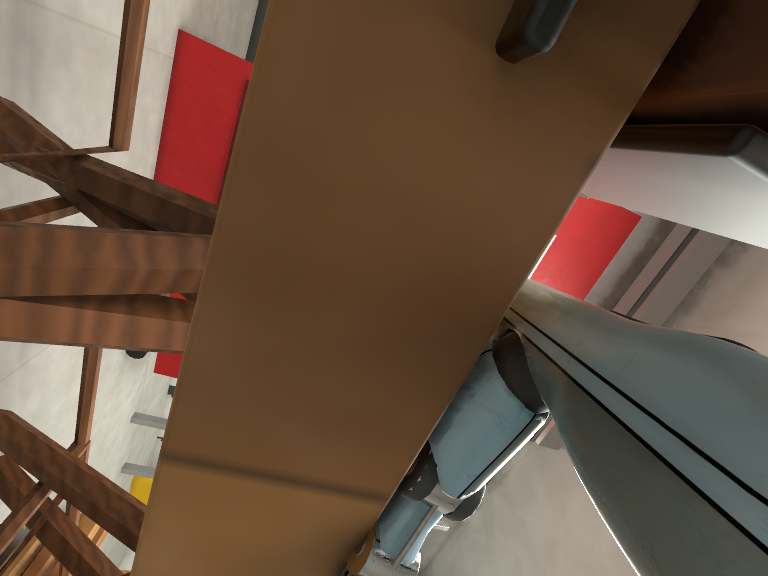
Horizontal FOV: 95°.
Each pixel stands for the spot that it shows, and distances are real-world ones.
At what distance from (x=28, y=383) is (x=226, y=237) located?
1947 millimetres

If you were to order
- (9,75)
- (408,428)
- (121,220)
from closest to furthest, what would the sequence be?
1. (408,428)
2. (121,220)
3. (9,75)

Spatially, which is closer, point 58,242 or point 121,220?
point 58,242

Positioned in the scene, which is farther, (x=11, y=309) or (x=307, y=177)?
(x=11, y=309)

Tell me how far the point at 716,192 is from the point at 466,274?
0.07 meters

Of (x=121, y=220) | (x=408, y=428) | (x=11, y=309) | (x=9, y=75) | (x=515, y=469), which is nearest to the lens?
(x=408, y=428)

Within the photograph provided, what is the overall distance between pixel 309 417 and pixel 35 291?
547mm

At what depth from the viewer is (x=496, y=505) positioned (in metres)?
4.57

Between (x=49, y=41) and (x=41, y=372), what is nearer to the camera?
(x=49, y=41)

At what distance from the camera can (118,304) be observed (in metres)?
0.52

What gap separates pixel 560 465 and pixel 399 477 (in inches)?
183.56

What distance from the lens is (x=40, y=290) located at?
1.455 ft

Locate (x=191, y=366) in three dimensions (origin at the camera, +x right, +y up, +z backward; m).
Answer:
(-0.046, -0.019, -0.084)

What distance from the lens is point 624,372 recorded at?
64 mm

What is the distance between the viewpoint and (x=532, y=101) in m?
0.07

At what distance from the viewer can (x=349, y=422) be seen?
9.6 cm

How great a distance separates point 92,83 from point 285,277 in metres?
1.61

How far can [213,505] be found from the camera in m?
0.10

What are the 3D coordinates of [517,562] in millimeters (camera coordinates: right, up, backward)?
(1524, -3134, -3989)

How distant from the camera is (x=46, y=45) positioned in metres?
0.97

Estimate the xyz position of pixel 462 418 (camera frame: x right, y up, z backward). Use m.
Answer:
(0.023, -0.038, -0.102)

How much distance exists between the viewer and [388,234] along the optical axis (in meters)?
0.07

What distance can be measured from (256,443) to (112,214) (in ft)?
2.85
